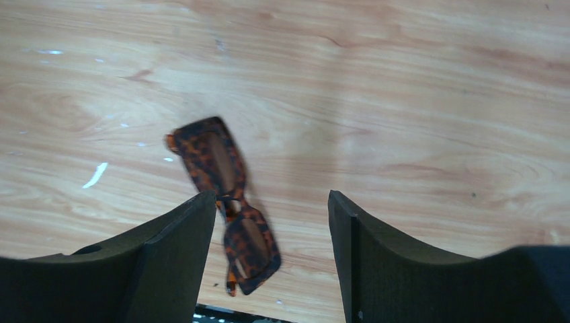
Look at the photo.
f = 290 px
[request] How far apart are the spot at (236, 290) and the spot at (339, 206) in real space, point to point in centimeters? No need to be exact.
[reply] 19 cm.
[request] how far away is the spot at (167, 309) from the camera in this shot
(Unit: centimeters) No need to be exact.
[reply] 9 cm.
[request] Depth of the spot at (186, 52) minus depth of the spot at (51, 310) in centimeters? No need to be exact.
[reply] 18 cm.
